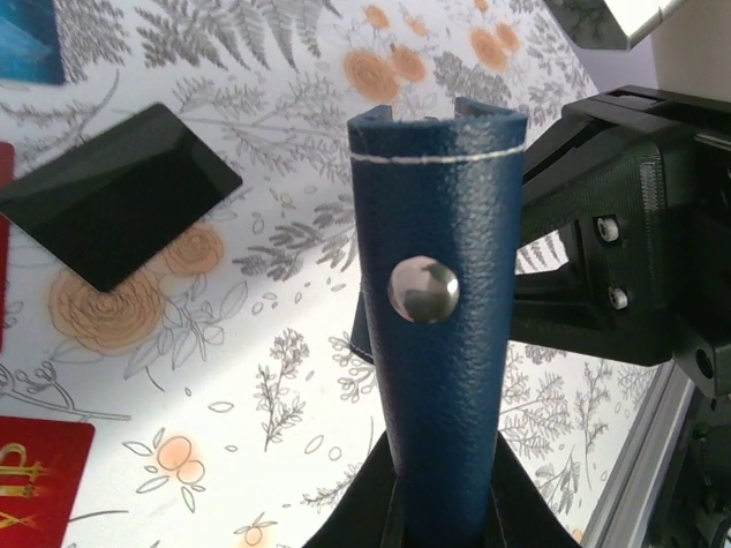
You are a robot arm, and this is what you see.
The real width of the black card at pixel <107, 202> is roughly 53 mm.
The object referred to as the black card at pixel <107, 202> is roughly 82 mm long.
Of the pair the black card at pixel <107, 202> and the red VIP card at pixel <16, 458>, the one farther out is the black card.
